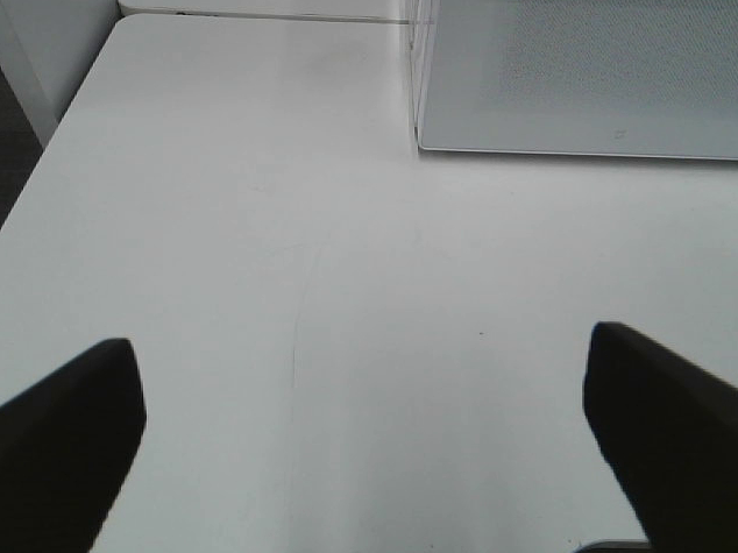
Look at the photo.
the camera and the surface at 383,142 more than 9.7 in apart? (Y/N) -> Y.
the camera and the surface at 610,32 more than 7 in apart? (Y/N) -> Y.
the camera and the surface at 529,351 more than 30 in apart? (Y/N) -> N.
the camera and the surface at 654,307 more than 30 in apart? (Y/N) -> N.
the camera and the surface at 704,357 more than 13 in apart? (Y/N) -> Y.
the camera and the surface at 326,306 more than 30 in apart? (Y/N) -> N.
